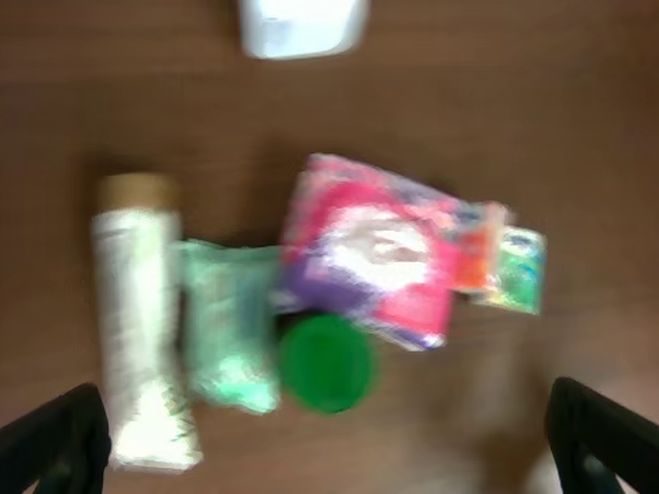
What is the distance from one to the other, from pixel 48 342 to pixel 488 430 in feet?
1.244

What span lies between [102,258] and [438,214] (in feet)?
0.892

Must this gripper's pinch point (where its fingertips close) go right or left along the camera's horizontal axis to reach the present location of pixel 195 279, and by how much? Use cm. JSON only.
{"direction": "left", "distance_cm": 10.0}

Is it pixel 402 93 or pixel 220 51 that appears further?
pixel 402 93

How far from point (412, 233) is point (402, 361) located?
12.3 cm

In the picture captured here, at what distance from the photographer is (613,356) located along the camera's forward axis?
17.35 inches

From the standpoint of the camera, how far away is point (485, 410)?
0.406 meters

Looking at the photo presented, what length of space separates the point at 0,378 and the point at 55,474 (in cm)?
31.8

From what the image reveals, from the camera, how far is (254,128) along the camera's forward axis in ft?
1.294

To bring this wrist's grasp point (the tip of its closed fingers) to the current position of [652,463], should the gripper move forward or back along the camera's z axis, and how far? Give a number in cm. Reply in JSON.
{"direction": "back", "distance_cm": 3.2}

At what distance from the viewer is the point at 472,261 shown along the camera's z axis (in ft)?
1.225

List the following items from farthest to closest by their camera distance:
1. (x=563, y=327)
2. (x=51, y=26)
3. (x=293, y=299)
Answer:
(x=563, y=327)
(x=51, y=26)
(x=293, y=299)

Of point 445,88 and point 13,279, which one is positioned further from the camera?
point 445,88

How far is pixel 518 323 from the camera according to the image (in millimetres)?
423

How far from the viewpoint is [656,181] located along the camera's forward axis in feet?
1.565

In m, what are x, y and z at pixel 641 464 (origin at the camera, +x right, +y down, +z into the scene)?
(0.045, 0.031, 0.064)

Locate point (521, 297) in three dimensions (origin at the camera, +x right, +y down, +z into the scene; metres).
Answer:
(0.170, 0.044, 0.394)

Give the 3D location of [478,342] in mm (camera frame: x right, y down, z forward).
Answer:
(138, 89, 413)

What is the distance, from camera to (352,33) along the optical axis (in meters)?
0.424

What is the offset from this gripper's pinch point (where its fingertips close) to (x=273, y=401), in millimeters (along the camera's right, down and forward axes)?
(-45, 95, 275)

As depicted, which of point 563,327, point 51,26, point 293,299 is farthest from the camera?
point 563,327

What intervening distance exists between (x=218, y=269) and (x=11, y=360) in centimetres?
17.2

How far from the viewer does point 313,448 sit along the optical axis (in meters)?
0.372

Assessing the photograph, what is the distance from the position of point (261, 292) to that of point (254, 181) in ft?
0.341

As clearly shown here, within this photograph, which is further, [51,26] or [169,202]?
[51,26]

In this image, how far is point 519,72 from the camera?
45.7 cm

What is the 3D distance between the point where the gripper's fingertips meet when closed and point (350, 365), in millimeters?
217
